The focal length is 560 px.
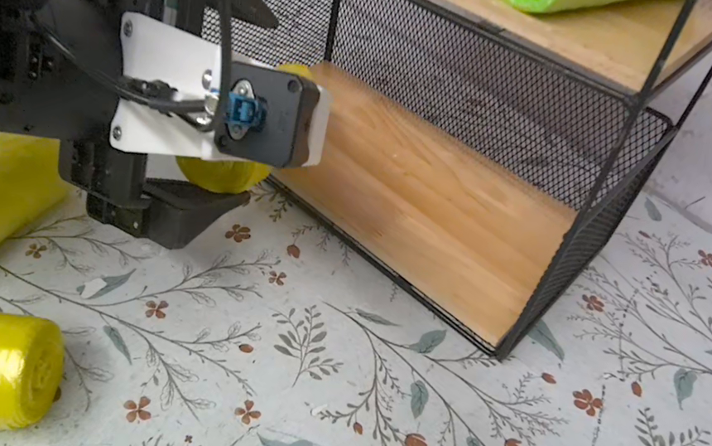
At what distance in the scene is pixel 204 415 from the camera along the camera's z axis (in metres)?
0.270

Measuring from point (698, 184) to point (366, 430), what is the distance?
40.6 centimetres

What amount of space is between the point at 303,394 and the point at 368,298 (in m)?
0.081

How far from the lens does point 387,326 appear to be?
33.7 centimetres

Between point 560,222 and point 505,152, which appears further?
point 505,152

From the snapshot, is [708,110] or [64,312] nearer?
[64,312]

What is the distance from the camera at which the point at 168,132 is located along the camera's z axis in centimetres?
23.7

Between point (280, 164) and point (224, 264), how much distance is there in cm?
14.3

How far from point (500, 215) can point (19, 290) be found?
31.9 cm

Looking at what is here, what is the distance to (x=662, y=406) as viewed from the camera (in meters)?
0.330

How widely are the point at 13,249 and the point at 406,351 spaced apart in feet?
0.805

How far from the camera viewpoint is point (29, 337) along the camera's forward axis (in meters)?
0.232

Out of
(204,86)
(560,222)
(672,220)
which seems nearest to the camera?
(204,86)

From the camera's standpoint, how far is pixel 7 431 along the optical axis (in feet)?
0.803

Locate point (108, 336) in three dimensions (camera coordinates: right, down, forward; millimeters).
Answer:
(-137, 59, 294)

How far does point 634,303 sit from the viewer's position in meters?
0.392

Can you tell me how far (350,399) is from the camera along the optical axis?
0.966 ft

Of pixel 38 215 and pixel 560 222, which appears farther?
pixel 560 222

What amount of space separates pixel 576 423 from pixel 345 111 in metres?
0.291

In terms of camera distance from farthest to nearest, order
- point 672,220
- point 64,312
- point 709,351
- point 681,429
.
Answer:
1. point 672,220
2. point 709,351
3. point 681,429
4. point 64,312

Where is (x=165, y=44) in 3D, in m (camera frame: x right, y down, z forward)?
(-0.080, -0.068, 0.234)

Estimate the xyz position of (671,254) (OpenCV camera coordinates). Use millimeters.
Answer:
(240, 25, 442)

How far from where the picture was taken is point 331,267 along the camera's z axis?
0.365 m
